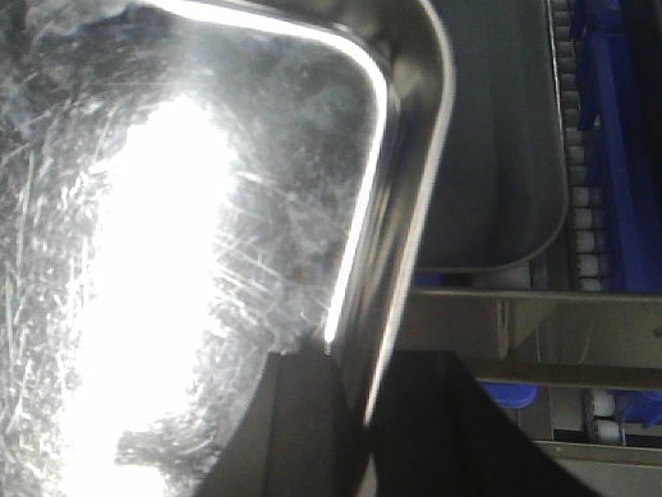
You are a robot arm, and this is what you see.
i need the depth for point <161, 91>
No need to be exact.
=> 16 cm.
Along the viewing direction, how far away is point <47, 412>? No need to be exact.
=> 15 cm.
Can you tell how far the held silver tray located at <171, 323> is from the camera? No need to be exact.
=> 15 cm.
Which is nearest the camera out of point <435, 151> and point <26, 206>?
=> Point <435, 151>.
